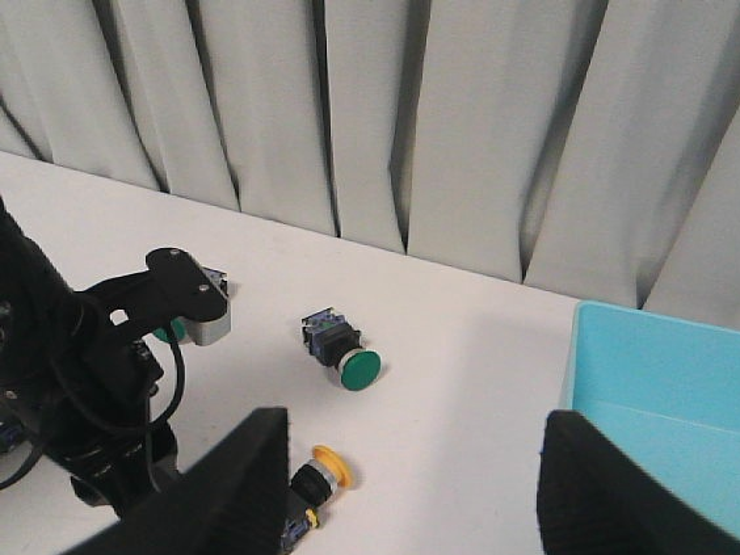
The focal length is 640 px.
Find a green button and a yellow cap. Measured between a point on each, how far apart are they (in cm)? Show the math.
Green button: pixel (360, 370), depth ≈ 53.8 cm
Yellow cap: pixel (322, 453), depth ≈ 46.3 cm
Difference in the image plane ≈ 5.5 cm
Depth difference = 53.8 - 46.3 = 7.5 cm
Total distance = sqrt(difference in the image plane^2 + depth difference^2) = sqrt(5.5^2 + 7.5^2) = 9.3 cm
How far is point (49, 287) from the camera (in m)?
0.297
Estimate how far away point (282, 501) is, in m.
0.108
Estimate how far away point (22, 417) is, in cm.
31.7
